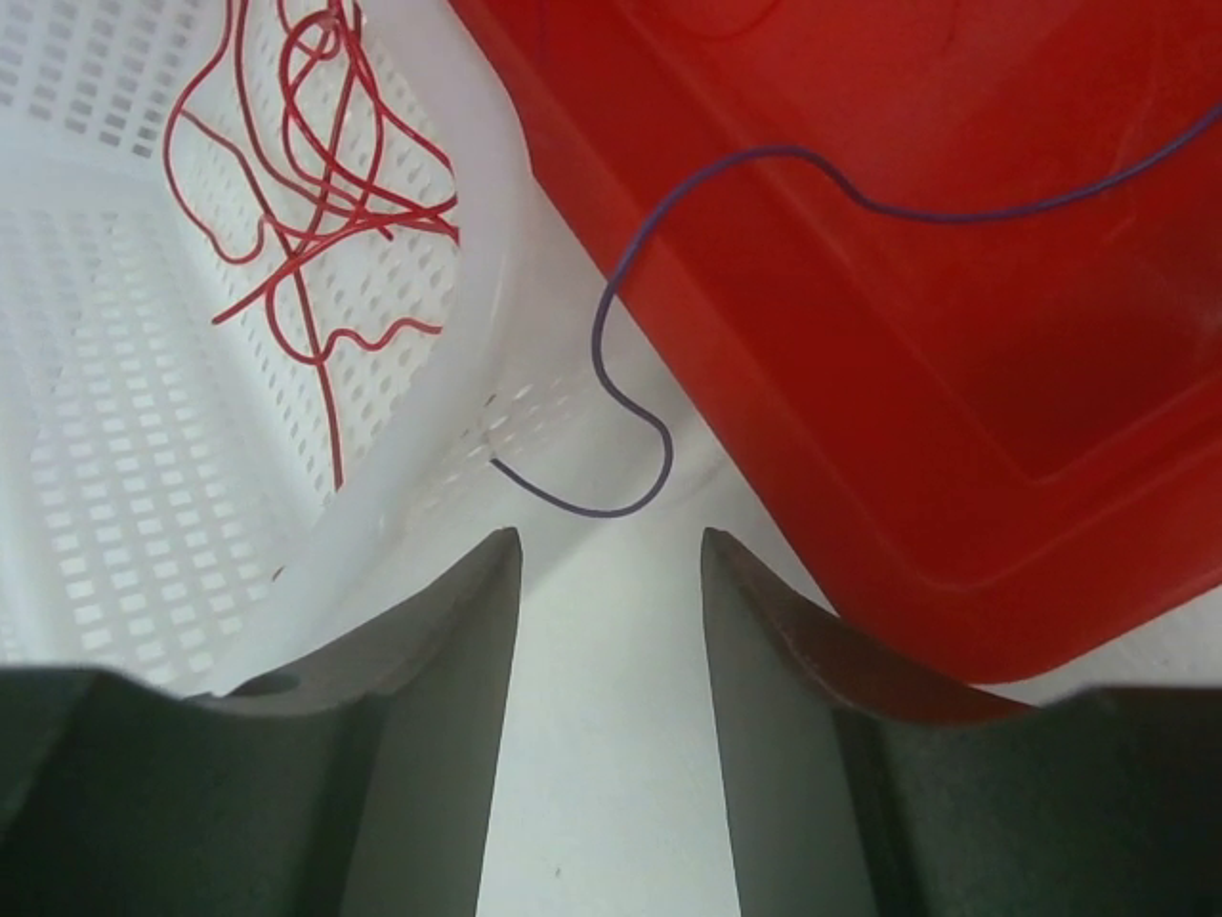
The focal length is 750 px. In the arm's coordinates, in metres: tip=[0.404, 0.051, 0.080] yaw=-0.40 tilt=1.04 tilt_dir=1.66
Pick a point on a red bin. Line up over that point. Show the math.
Red bin: pixel (917, 344)
Spot straight below the gripper: (763, 530)
Gap right in the image ~ 0.041 m
Gap up in the image ~ 0.046 m
Image right, in the arm's axes = (cos(yaw), sin(yaw)) = (cos(-0.40), sin(-0.40)) = (0.921, -0.389)
Image up, in the arm's axes = (-sin(yaw), cos(yaw)) = (0.389, 0.921)
Move = gap right * image right + gap up * image up = 0.041 * (0.921, -0.389) + 0.046 * (0.389, 0.921) = (0.056, 0.026) m
Target = tip + move = (0.404, 0.051) + (0.056, 0.026) = (0.460, 0.077) m
Distance to move = sqrt(0.056**2 + 0.026**2) = 0.062 m
Already lined up (within 0.02 m)? 0.062 >= 0.02, so no
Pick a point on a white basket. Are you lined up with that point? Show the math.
White basket: pixel (115, 383)
Spot straight below the gripper: (763, 530)
Gap right in the image ~ -0.281 m
Gap up in the image ~ 0.053 m
Image right, in the arm's axes = (cos(yaw), sin(yaw)) = (cos(-0.40), sin(-0.40)) = (0.921, -0.389)
Image up, in the arm's axes = (-sin(yaw), cos(yaw)) = (0.389, 0.921)
Move = gap right * image right + gap up * image up = -0.281 * (0.921, -0.389) + 0.053 * (0.389, 0.921) = (-0.238, 0.158) m
Target = tip + move = (0.404, 0.051) + (-0.238, 0.158) = (0.166, 0.209) m
Distance to move = sqrt((-0.238)**2 + 0.158**2) = 0.286 m
Lined up (within 0.02 m)? 0.286 >= 0.02, so no
